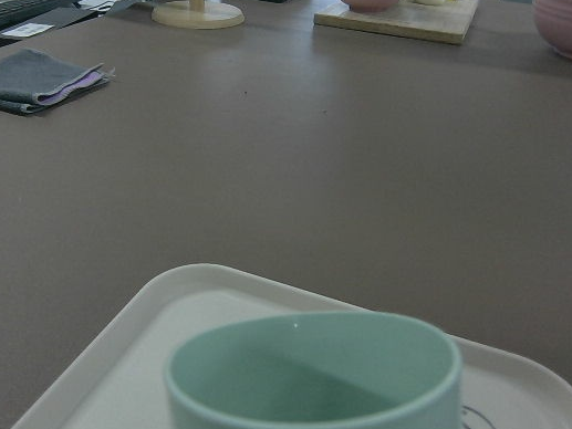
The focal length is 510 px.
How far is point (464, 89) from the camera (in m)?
0.609
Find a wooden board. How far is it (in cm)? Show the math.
Location: (445, 22)
Edges: (314, 21), (470, 21)
Apparent size = 470 - 314 = 156 px
Physical size ≈ 26.1 cm
Distance = focal length × physical size / apparent size = 510 × 26.1 / 156 = 85.3 cm
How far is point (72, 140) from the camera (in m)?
0.447
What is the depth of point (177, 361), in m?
0.183
